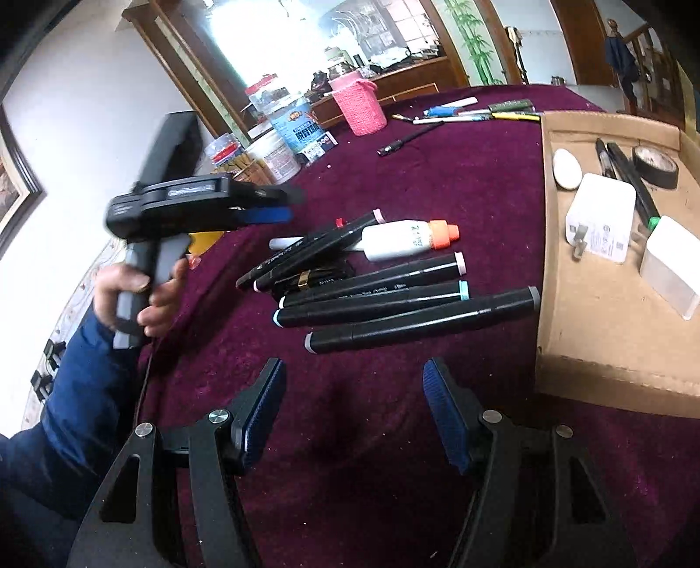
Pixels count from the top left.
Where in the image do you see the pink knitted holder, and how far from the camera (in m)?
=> (361, 105), 0.442 metres
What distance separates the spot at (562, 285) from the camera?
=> about 0.122 metres
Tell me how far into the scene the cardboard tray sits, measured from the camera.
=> about 0.106 metres
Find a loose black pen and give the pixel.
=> (397, 146)
